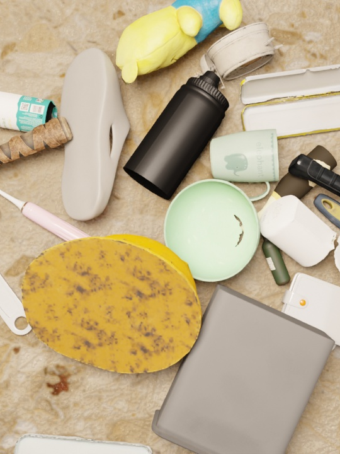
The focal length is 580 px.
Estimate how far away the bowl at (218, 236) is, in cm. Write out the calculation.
Opposite edges: (211, 178), (211, 282)
Physical size parallel to the image plane ≈ 15.7 cm
Size in pixels = 282 − 178 = 104 px
Distance from the camera = focal length × physical size ÷ size in pixels = 580 × 15.7 ÷ 104 = 87.6 cm
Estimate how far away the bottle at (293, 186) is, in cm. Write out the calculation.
Opposite edges: (259, 218), (330, 152)
Physical size parallel to the image plane ≈ 15.4 cm
Size in pixels = √((330 − 259)² + (218 − 152)²) = 97 px
Distance from the camera = focal length × physical size ÷ size in pixels = 580 × 15.4 ÷ 97 = 92.1 cm
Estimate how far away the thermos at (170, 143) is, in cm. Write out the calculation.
Opposite edges: (219, 77), (143, 186)
Physical size parallel to the image plane ≈ 20.7 cm
Size in pixels = √((219 − 143)² + (186 − 77)²) = 133 px
Distance from the camera = focal length × physical size ÷ size in pixels = 580 × 20.7 ÷ 133 = 90.3 cm
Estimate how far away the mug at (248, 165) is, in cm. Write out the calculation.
Opposite edges: (253, 130), (253, 201)
Physical size parallel to the image plane ≈ 11.1 cm
Size in pixels = 201 − 130 = 71 px
Distance from the camera = focal length × physical size ÷ size in pixels = 580 × 11.1 ÷ 71 = 90.7 cm
